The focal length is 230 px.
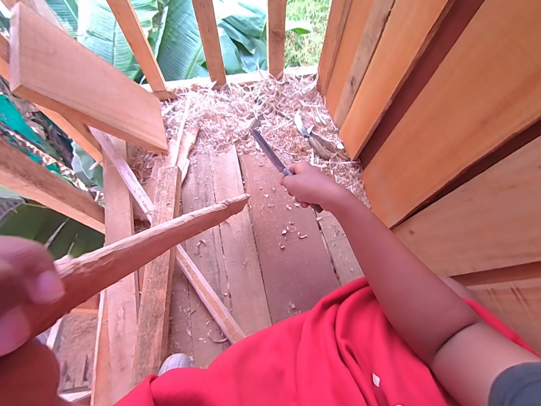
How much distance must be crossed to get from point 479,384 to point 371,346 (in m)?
0.12

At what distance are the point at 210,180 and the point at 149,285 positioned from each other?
1.063 feet

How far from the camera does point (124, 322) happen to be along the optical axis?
46.9 cm

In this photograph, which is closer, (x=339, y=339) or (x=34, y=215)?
(x=339, y=339)

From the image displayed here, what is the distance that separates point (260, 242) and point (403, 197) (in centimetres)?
35.7

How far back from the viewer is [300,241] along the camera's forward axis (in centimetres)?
60.6

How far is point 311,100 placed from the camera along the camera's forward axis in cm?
81.5

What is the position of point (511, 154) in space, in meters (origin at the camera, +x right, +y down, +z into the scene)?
(0.310, -0.063, 0.295)

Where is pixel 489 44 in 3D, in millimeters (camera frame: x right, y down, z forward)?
(286, -206, 299)

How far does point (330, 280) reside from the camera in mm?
566

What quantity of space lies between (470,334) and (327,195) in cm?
24.2

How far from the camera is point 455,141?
1.233 ft

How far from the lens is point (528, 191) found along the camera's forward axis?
28.7cm

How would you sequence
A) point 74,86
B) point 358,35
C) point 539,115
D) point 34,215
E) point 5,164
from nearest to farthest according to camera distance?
point 539,115 < point 5,164 < point 74,86 < point 358,35 < point 34,215

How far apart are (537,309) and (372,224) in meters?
0.23

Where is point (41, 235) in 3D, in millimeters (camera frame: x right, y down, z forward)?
(-725, 104, 728)

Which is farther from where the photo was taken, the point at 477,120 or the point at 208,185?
the point at 208,185

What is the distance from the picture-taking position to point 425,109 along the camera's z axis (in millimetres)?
416

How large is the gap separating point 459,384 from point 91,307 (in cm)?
64.5

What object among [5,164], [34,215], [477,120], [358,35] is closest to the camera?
[477,120]

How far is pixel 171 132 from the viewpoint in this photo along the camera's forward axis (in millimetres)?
730

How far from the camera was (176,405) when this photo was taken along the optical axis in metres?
0.28

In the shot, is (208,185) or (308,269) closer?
(308,269)
